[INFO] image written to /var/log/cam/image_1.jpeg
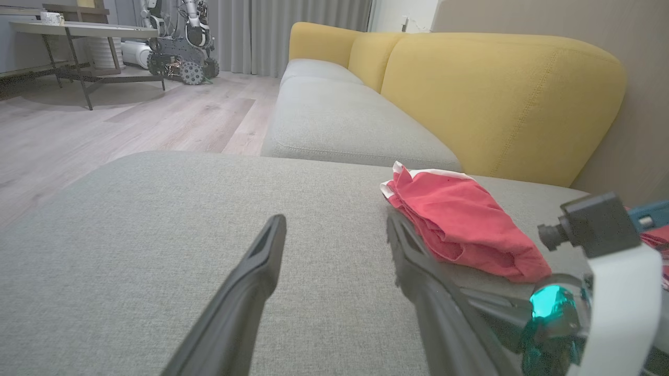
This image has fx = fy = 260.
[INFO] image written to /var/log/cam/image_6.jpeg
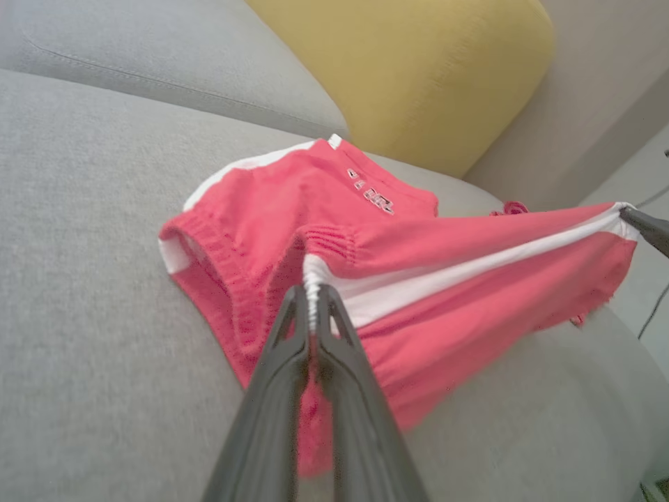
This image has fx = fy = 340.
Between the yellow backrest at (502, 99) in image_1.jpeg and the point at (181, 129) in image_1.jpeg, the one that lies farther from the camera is the point at (181, 129) in image_1.jpeg.
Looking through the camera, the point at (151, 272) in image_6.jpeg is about 17 centimetres away.
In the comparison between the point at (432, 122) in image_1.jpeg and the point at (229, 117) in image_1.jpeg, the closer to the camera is the point at (432, 122) in image_1.jpeg.
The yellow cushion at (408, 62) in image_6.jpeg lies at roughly 65 centimetres from the camera.
